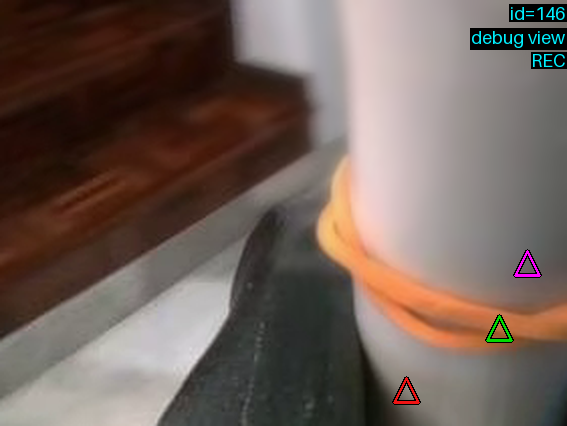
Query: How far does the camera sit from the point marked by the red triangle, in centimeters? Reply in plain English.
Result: That's 6.8 centimeters.
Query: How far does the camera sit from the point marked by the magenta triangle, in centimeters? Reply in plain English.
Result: It's 5.7 centimeters away.
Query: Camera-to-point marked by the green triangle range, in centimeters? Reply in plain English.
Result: The camera is 6.0 centimeters from the point marked by the green triangle.
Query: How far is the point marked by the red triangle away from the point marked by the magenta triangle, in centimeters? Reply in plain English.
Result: They're about 1.7 centimeters apart.
